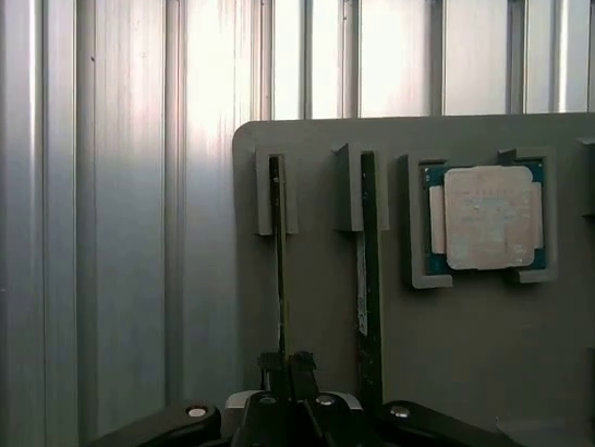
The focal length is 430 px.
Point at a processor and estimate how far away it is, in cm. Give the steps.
Pixel: (486, 216)
Endpoints: (430, 220), (542, 216)
Span in pixels = sqrt((542 - 430)^2 + (220 - 216)^2) = 112 px
True span ≈ 4.9 cm
Depth = focal length * true span / span in pixels = 430 * 4.9 / 112 = 18.8 cm
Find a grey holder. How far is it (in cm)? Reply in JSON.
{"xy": [325, 312], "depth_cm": 18.9}
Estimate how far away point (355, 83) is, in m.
0.198
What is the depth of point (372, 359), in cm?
17.1
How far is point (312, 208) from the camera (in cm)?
18.9
